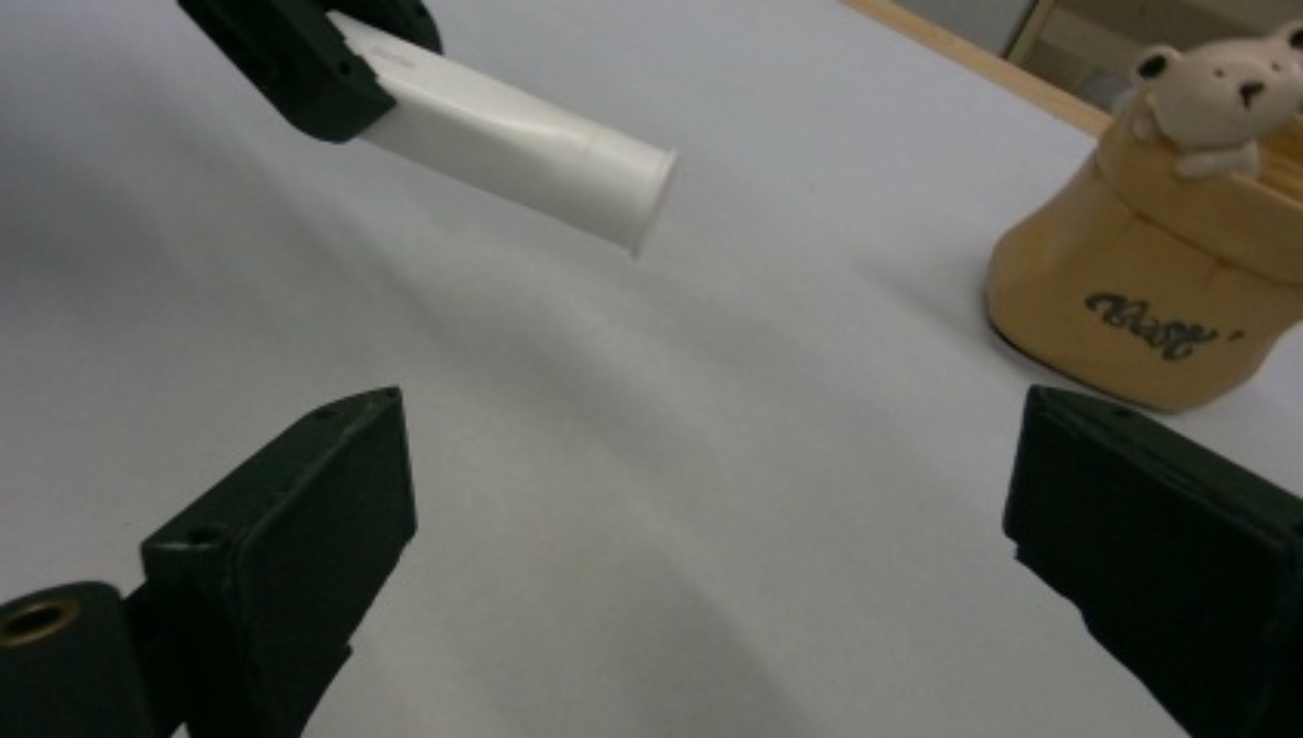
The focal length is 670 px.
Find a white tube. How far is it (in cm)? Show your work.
Pixel: (468, 127)
Edges: (465, 180), (504, 86)
Apparent size = sqrt((504 - 465)**2 + (180 - 86)**2) = 102 px
True size ~ 2.3 cm
Distance from the camera = focal length * true size / apparent size = 670 * 2.3 / 102 = 15.1 cm
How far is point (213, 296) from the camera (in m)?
0.19
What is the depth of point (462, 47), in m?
0.31
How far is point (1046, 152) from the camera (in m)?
0.32
